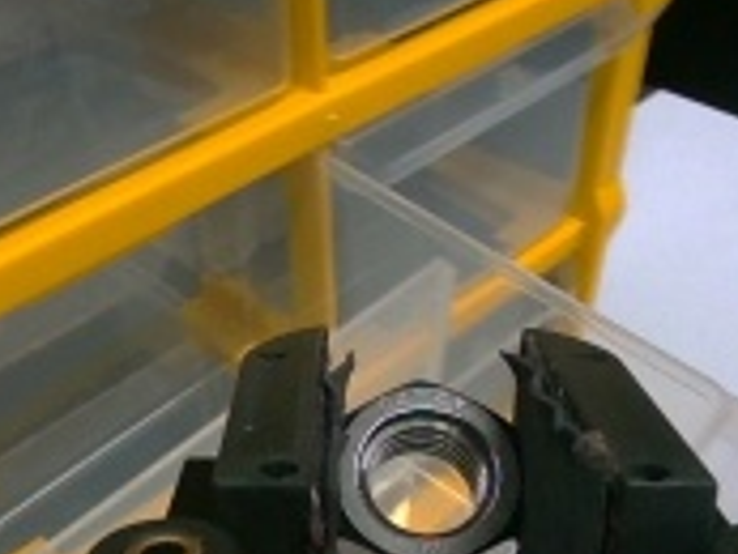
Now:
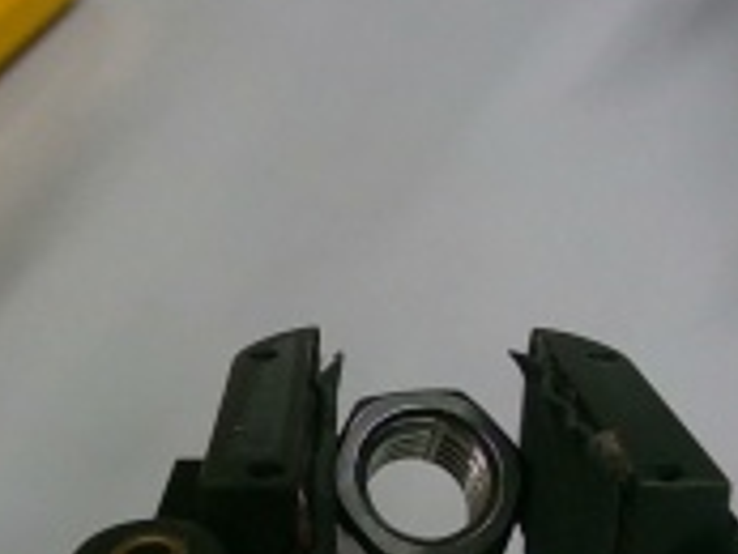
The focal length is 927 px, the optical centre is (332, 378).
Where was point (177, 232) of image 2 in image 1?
out of view
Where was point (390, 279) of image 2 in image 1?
out of view
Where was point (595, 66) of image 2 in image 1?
out of view
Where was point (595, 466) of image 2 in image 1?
on the gripper
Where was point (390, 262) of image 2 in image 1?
out of view
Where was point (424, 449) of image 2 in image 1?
on the gripper
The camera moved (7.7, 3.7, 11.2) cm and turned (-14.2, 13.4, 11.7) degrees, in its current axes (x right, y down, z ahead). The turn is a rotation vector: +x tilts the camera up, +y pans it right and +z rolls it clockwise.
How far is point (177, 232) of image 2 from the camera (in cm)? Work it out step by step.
Match in image 1: out of view, so can't triangulate
Estimated depth ≈ 25.6 cm
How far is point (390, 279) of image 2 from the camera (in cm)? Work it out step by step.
Match in image 1: out of view, so can't triangulate
Estimated depth ≈ 25.1 cm
